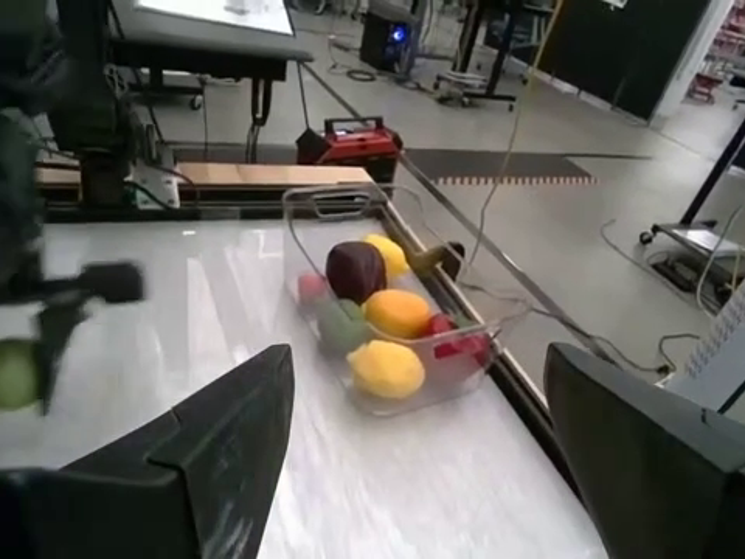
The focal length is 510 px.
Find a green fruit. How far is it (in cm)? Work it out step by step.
Location: (5, 371)
Edges: (3, 340), (3, 409)
Span in pixels = 409 - 340 = 69 px
True span: about 4.5 cm
Distance = focal length * true span / span in pixels = 510 * 4.5 / 69 = 33.3 cm
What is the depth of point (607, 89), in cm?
499.9
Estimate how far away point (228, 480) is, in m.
0.07
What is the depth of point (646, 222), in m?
3.08
